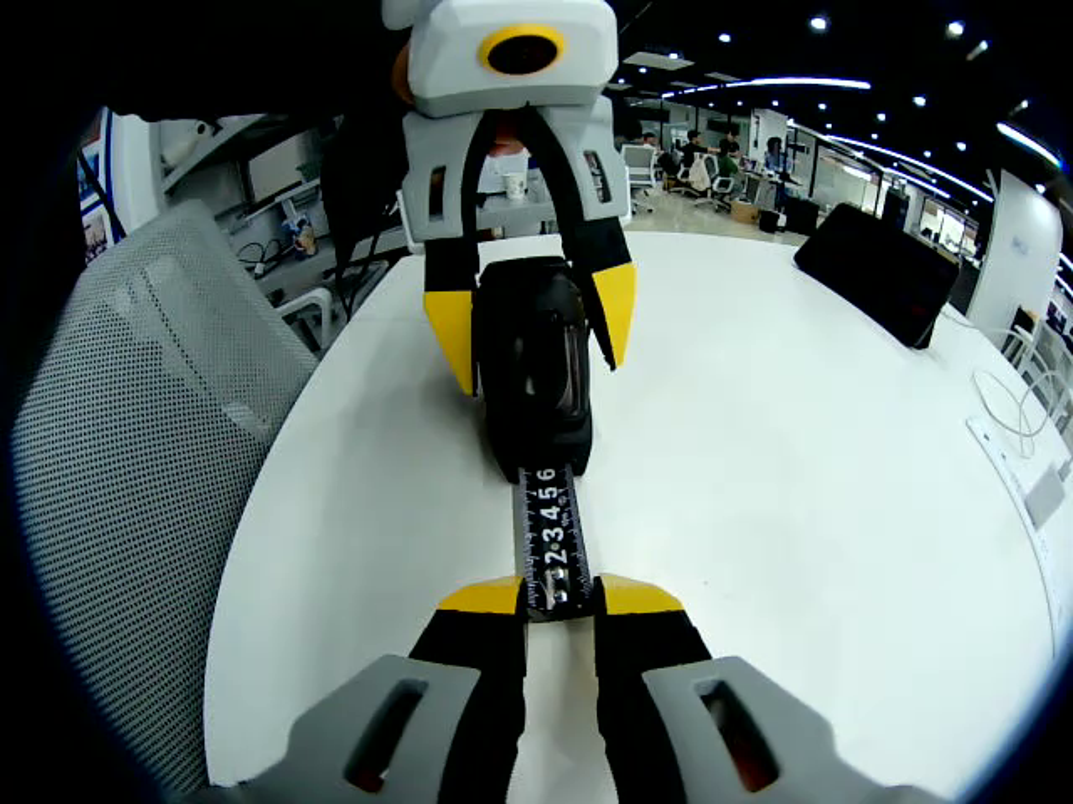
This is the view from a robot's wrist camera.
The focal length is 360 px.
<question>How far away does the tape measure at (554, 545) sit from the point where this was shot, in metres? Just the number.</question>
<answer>0.130</answer>
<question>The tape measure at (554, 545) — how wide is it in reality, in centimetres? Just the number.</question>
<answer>2.3</answer>
